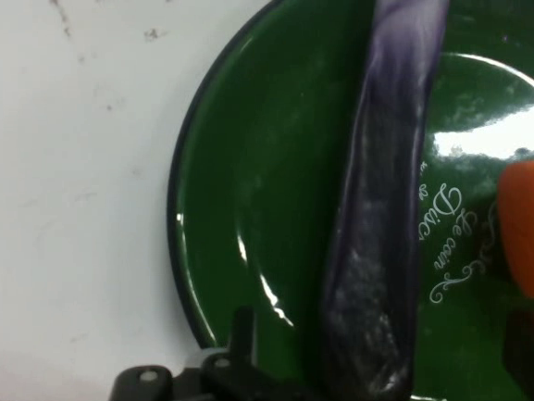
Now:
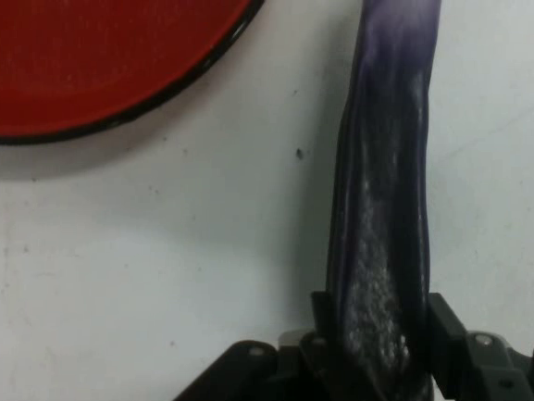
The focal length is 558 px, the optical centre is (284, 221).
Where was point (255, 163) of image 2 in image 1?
out of view
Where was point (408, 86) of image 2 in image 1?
moved
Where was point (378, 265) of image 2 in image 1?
moved
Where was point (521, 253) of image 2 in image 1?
out of view
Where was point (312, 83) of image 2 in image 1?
out of view
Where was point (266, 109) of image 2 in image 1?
out of view
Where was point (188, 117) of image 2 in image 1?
out of view
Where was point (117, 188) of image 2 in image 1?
out of view
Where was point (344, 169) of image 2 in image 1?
moved
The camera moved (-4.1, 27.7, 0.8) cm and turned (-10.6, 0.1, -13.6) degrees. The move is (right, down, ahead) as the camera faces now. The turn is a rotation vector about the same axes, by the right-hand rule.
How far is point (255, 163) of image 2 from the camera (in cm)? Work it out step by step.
Match in image 1: out of view, so can't triangulate
Depth by eye ≈ 23.2 cm
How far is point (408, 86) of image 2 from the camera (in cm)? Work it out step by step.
Match in image 1: it moved, so can't triangulate
Depth by eye ≈ 18.5 cm
